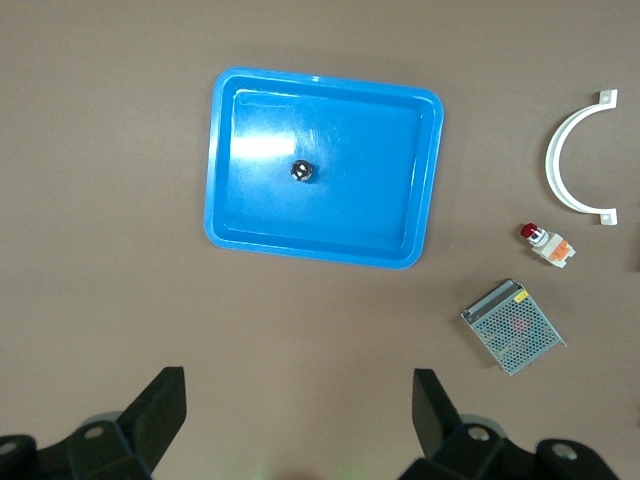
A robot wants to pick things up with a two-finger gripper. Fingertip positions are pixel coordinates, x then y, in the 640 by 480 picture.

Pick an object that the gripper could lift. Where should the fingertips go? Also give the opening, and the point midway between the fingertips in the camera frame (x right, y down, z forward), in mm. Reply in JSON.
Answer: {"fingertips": [[535, 181], [562, 160]], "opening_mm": 49, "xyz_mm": [343, -112, 584]}

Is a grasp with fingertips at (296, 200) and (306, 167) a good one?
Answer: No

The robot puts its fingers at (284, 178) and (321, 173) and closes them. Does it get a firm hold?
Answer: Yes

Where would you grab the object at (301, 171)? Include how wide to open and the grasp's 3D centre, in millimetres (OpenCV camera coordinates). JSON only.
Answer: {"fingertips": [[296, 186], [307, 154]], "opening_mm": 50, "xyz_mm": [-31, -110, 577]}

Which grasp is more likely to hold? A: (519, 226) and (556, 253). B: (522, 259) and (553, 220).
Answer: B

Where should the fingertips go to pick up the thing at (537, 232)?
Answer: [[530, 257], [554, 228]]

